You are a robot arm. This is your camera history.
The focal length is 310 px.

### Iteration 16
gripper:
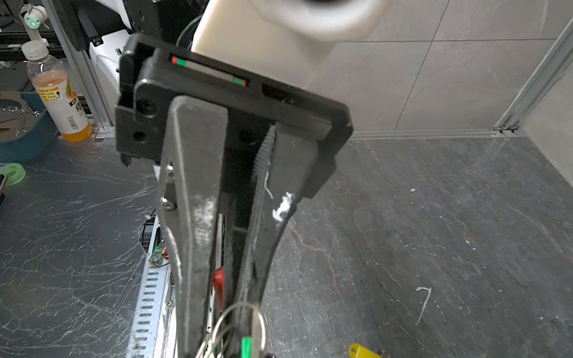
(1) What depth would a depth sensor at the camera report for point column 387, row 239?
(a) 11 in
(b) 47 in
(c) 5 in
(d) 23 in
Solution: d

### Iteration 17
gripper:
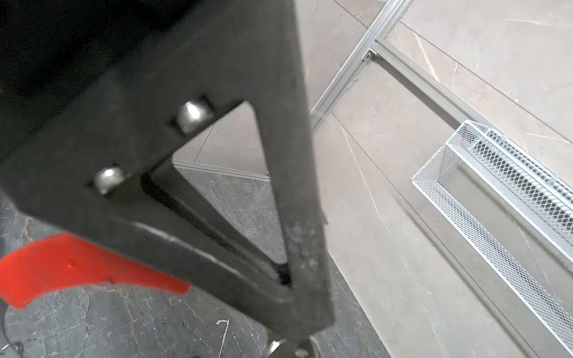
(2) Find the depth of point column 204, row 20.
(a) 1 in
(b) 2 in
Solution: b
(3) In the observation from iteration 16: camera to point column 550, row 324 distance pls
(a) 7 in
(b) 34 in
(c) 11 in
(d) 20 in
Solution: d
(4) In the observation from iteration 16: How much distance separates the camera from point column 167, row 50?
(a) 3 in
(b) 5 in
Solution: b

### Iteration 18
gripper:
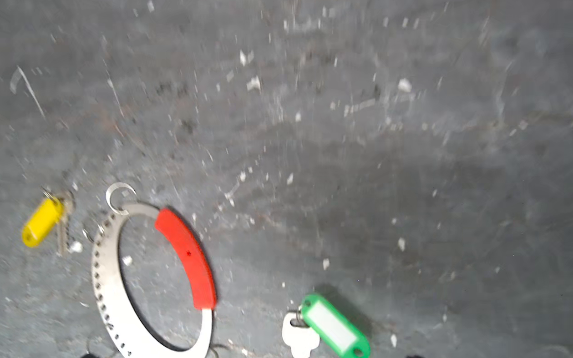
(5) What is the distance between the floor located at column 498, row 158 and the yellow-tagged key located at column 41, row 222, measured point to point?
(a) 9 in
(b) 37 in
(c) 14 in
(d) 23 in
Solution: c
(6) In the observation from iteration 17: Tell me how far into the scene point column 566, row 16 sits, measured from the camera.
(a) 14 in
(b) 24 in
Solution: b
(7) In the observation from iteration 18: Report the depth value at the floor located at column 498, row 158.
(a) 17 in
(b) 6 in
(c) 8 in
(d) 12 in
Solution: c
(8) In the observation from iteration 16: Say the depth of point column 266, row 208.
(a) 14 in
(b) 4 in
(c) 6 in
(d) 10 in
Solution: b
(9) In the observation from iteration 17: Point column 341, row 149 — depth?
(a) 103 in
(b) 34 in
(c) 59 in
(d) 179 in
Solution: b
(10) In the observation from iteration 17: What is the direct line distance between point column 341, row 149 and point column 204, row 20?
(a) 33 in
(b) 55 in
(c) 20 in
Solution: a
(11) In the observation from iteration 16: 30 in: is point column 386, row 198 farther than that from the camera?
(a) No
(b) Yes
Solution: a
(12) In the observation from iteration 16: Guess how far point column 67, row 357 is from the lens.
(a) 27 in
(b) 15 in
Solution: b
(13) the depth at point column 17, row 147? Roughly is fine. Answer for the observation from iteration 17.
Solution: 2 in.
